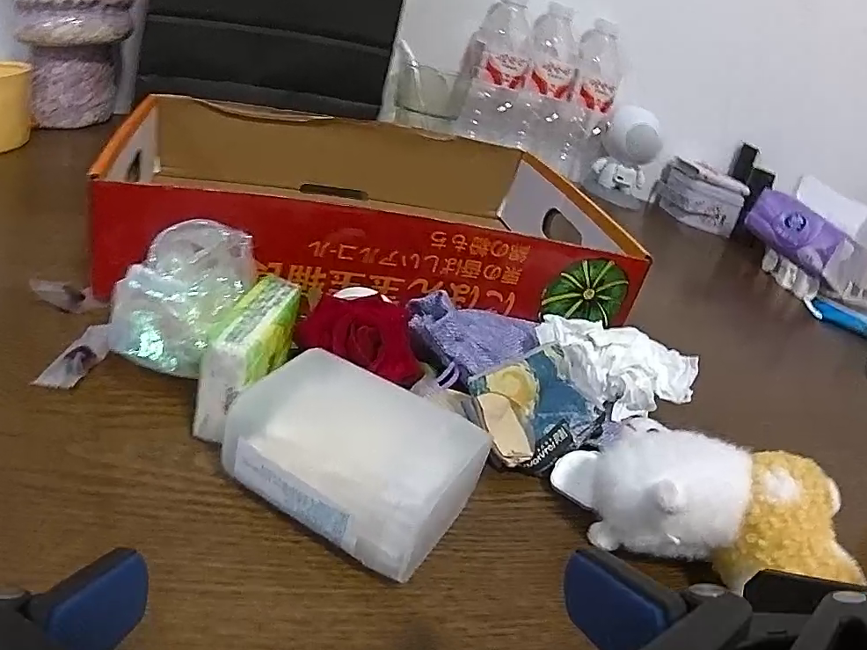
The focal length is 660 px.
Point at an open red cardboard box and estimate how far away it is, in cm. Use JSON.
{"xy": [361, 260], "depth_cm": 34.4}
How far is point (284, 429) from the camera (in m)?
0.231
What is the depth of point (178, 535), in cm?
22.4
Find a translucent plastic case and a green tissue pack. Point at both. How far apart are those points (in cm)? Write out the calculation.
Translucent plastic case: pixel (353, 463), depth ~ 22.4 cm
Green tissue pack: pixel (247, 348), depth ~ 24.4 cm
Difference in the image plane ~ 5.6 cm
Depth difference = 24.4 - 22.4 = 2.0 cm
Straight-line distance = sqrt(difference in the image plane**2 + depth difference**2) = sqrt(5.6**2 + 2.0**2) = 5.9 cm
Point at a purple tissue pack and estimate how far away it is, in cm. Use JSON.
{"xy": [801, 234], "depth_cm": 64.4}
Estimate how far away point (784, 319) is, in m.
0.587
